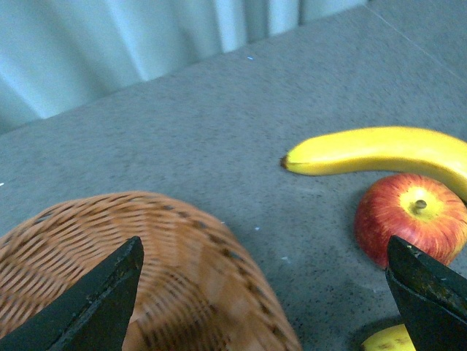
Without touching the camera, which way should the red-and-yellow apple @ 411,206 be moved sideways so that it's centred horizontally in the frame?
left
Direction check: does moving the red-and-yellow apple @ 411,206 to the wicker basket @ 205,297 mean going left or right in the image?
left
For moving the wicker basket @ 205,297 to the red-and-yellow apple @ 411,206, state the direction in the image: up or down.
up
